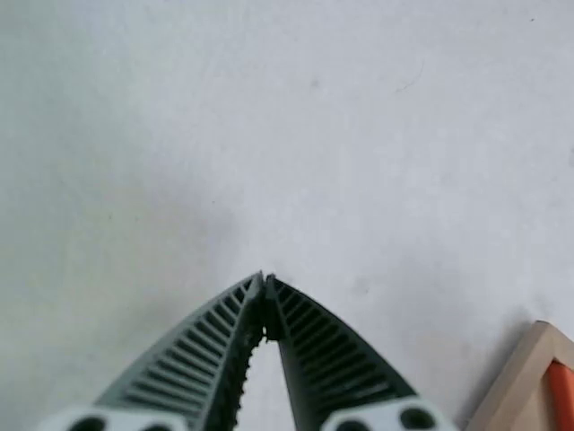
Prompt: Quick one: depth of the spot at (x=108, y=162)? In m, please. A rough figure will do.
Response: ~0.15 m

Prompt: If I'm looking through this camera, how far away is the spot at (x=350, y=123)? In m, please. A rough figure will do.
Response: ~0.17 m

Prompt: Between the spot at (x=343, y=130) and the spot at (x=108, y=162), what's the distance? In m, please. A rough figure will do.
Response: ~0.09 m

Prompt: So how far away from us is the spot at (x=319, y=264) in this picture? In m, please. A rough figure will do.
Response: ~0.16 m

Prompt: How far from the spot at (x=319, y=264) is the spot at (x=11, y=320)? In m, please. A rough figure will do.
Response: ~0.11 m

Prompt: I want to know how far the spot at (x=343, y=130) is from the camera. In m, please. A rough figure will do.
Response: ~0.16 m

